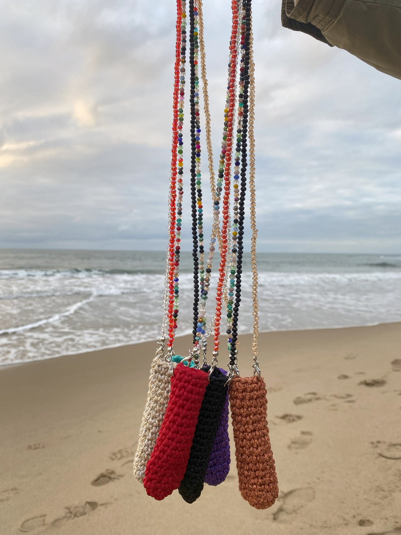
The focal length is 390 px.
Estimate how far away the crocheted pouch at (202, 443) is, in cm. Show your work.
Opposite edges: (223, 370), (188, 503)
True size ≈ 10.9 cm
Size in pixels = √((223 − 188)² + (503 − 370)²) = 138 px
Depth = focal length × true size / size in pixels = 390 × 10.9 / 138 = 30.8 cm
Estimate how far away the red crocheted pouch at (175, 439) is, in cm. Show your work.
Opposite edges: (194, 368), (157, 500)
True size ≈ 10.7 cm
Size in pixels = √((194 − 157)² + (500 − 368)²) = 137 px
Depth = focal length × true size / size in pixels = 390 × 10.7 / 137 = 30.5 cm
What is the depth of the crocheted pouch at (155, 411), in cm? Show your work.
Opposite edges: (163, 359), (141, 482)
True size ≈ 10.7 cm
Size in pixels = √((163 − 141)² + (482 − 359)²) = 125 px
Depth = focal length × true size / size in pixels = 390 × 10.7 / 125 = 33.4 cm
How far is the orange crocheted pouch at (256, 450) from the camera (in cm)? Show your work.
Opposite edges: (246, 377), (260, 509)
True size ≈ 10.5 cm
Size in pixels = √((260 − 246)² + (509 − 377)²) = 133 px
Depth = focal length × true size / size in pixels = 390 × 10.5 / 133 = 30.8 cm
